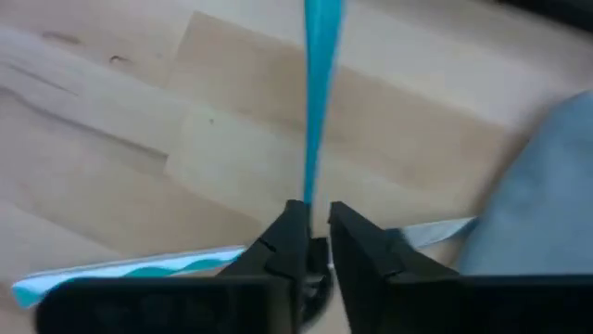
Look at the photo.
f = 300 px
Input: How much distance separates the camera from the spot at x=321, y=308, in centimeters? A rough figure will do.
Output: about 15 centimeters
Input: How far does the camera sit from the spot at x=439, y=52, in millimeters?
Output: about 150 millimeters
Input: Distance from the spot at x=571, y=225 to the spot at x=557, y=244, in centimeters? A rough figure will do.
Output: about 1 centimeter
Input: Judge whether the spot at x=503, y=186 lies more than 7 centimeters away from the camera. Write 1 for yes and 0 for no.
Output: 1
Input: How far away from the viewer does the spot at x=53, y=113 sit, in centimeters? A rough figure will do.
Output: about 16 centimeters
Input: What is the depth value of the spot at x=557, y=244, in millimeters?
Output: about 148 millimeters
